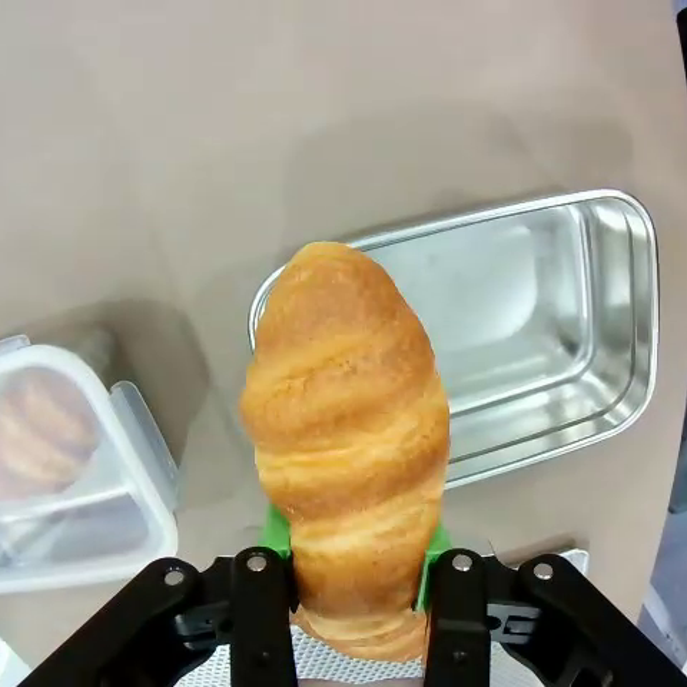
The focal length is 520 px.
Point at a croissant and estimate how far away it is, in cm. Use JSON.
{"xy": [344, 401], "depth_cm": 10.3}
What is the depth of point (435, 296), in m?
0.262
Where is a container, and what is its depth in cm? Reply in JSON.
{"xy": [531, 294], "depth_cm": 26.7}
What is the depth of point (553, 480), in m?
0.325
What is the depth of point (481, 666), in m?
0.074
